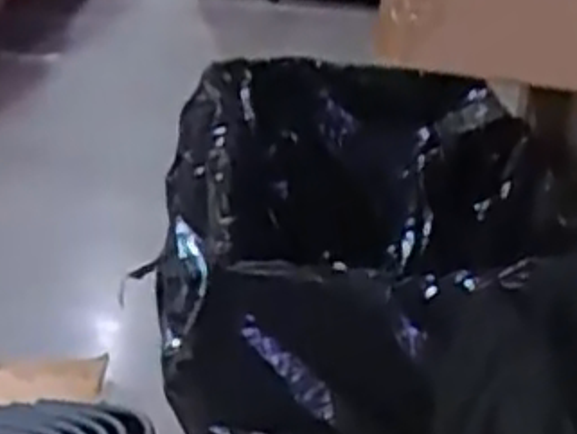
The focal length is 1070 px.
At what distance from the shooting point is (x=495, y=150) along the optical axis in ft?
3.583

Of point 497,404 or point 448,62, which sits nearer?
point 497,404

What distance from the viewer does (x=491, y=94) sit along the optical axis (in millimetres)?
1155

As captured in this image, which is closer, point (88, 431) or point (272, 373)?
point (272, 373)

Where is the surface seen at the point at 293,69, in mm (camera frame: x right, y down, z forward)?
(6, -166, 1217)

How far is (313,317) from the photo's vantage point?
0.768 m

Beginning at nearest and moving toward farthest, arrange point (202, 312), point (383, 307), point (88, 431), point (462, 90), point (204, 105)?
point (383, 307) → point (202, 312) → point (204, 105) → point (462, 90) → point (88, 431)

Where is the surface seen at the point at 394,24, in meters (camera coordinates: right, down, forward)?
(0.089, -0.162, 0.908)

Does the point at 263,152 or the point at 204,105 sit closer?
the point at 204,105

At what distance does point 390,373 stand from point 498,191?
14.54 inches

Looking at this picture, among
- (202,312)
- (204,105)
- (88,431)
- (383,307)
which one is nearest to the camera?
(383,307)

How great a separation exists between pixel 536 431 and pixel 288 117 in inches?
21.60

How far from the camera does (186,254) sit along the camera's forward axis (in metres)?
1.002

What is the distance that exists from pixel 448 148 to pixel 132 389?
0.859 meters

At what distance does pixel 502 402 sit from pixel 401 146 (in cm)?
47.8

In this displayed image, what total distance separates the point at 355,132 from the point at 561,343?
549 millimetres

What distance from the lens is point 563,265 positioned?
0.789 m

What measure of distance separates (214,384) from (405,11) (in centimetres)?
34.2

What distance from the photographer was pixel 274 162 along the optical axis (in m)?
1.273

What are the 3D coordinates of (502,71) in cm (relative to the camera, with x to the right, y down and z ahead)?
(17.3, -11.8, 87.2)

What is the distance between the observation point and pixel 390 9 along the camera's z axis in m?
0.913

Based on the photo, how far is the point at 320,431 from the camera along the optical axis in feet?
2.637

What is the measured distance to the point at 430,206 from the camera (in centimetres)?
115.9
